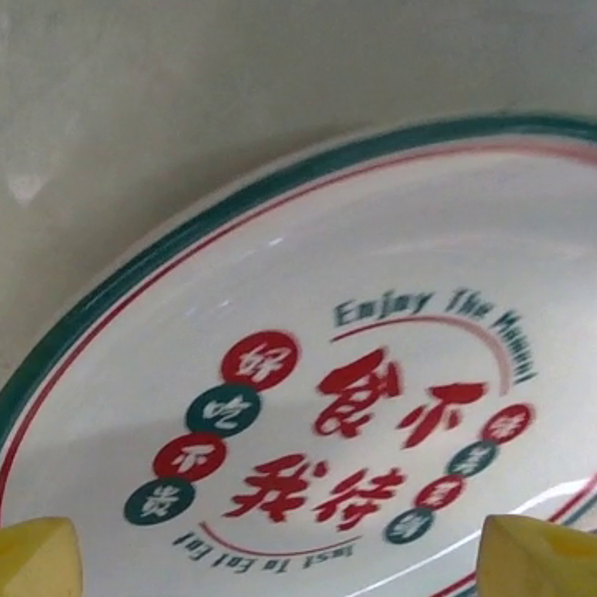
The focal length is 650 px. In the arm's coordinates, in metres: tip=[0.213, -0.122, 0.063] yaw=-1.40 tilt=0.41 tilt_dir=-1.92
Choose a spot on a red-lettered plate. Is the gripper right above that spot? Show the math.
Red-lettered plate: at (349, 402)
Going straight down, the gripper lands at: (199, 361)
Offset right in the image ~ 0.034 m
Offset up in the image ~ -0.023 m
Image right, in the arm's axes = (cos(yaw), sin(yaw)) = (cos(-1.40), sin(-1.40)) = (0.170, -0.985)
Image up, in the arm's axes = (-sin(yaw), cos(yaw)) = (0.985, 0.170)
Move = offset right * image right + offset up * image up = 0.034 * (0.170, -0.985) + (-0.023) * (0.985, 0.170) = (-0.017, -0.037) m
Goal = tip + move = (0.213, -0.122) + (-0.017, -0.037) = (0.196, -0.159) m
Length of the move = sqrt((-0.017)**2 + (-0.037)**2) = 0.041 m
Lined up (within 0.02 m)? 0.041 >= 0.02, so no
